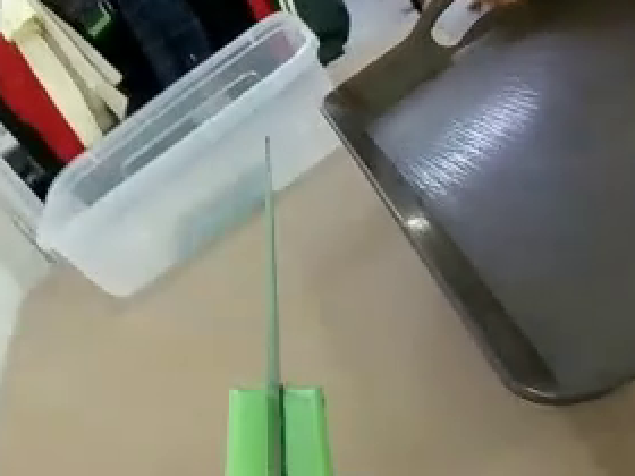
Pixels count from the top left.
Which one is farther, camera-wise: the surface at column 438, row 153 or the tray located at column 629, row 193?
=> The surface at column 438, row 153.
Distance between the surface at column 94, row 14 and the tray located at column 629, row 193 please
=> Roughly 0.506 m.
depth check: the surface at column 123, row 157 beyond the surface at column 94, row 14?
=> Yes.
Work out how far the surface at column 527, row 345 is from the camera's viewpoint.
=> Roughly 0.331 m.
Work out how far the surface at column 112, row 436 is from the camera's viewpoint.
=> Roughly 0.599 m.
